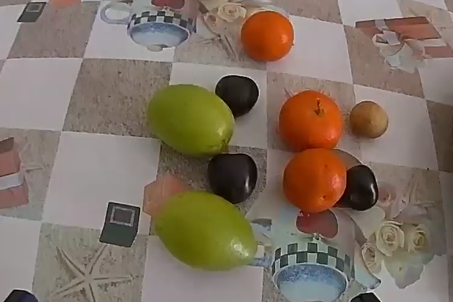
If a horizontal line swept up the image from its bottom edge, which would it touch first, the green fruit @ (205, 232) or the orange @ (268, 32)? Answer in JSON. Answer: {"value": "the green fruit"}
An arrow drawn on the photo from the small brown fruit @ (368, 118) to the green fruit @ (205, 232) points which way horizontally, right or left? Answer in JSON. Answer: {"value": "left"}
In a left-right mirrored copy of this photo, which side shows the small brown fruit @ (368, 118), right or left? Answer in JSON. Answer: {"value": "left"}
